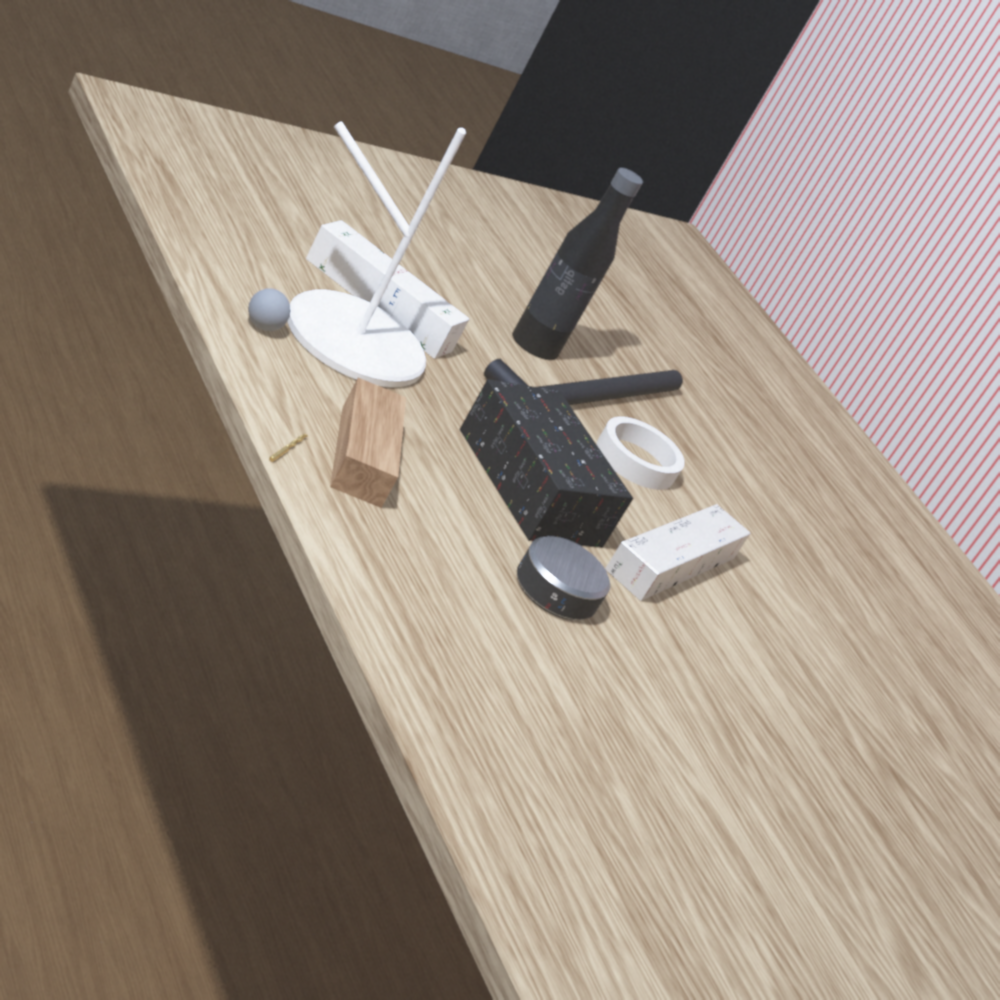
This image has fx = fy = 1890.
**Question:** Where along the depth axis is the bottle at x=575, y=273, counting from the camera?
**Answer:** Approx. 2.10 m.

**Question:** Which of the point at x=328, y=174 and the can at x=563, y=578 is the camera farther from?
**Answer:** The point at x=328, y=174.

**Question:** From the camera's viewpoint, is the box at x=545, y=464 closer in than the point at x=252, y=525?
**Answer:** Yes.

